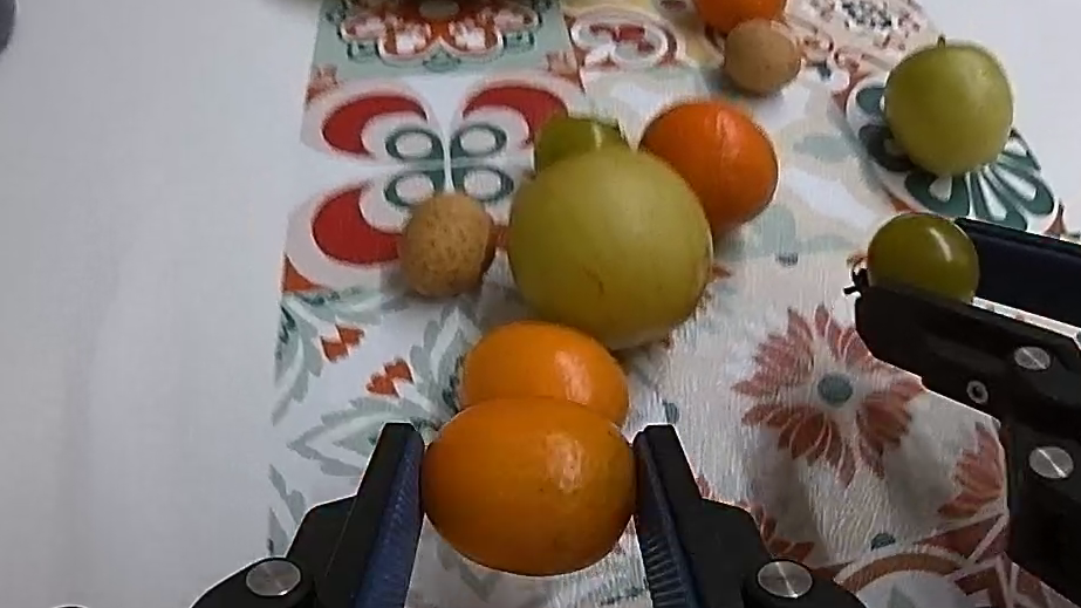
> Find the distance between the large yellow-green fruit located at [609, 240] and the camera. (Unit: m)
0.158 metres
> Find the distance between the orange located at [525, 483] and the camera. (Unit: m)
0.105 metres
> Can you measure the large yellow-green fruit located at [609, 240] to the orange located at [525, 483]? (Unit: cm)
6.8 centimetres
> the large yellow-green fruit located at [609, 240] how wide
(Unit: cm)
4.8 centimetres
